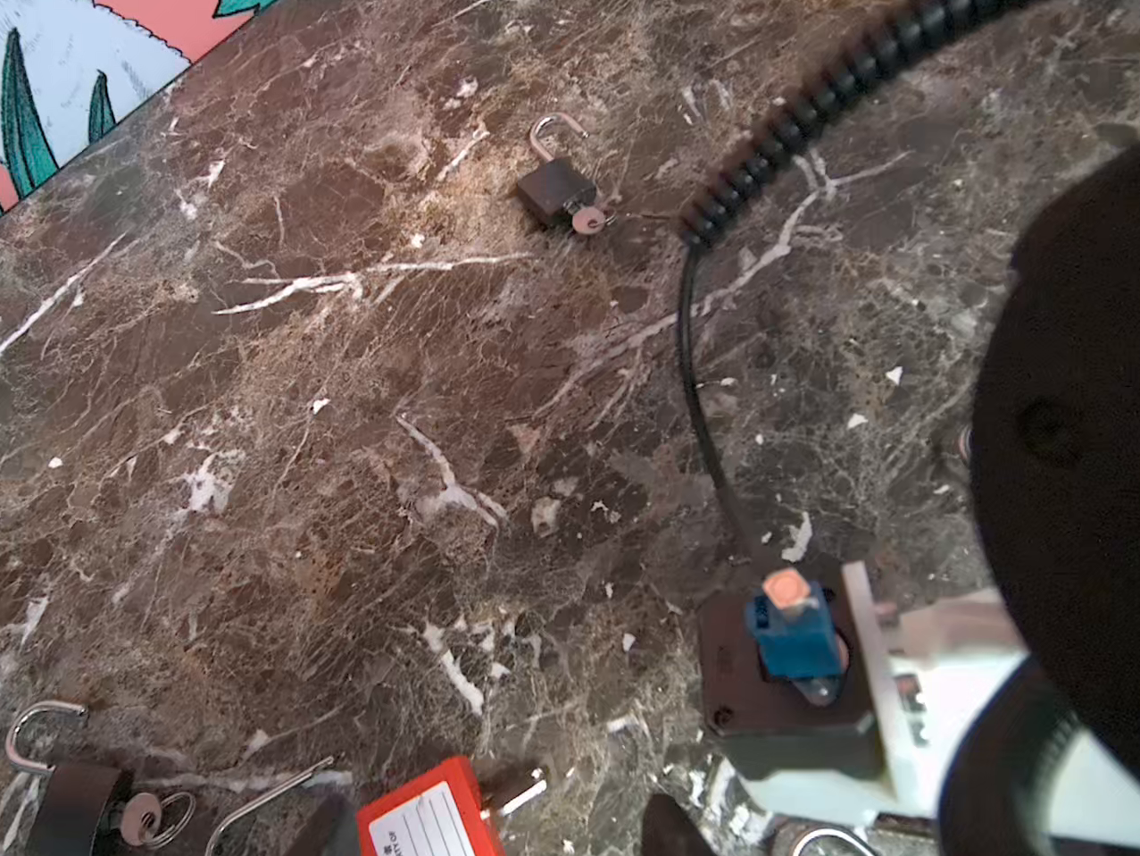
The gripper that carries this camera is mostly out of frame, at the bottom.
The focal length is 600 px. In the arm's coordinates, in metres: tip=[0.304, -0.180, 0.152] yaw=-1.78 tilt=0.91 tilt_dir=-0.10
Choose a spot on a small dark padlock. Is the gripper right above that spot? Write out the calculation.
Small dark padlock: pixel (76, 811)
Where the gripper would land: (538, 802)
Offset right in the picture ≈ -0.173 m
Offset up in the picture ≈ -0.002 m
Picture right, in the arm's axes = (cos(yaw), sin(yaw)) = (cos(-1.78), sin(-1.78)) = (-0.208, -0.978)
Picture up, in the arm's axes = (-sin(yaw), cos(yaw)) = (0.978, -0.208)
Move = offset right * picture right + offset up * picture up = -0.173 * (-0.208, -0.978) + (-0.002) * (0.978, -0.208) = (0.034, 0.170) m
New position = tip + move = (0.304, -0.180) + (0.034, 0.170) = (0.338, -0.010) m
Length of the move = sqrt(0.034^2 + 0.170^2) = 0.173 m
Lined up (within 0.02 m)? 0.173 >= 0.02, so no
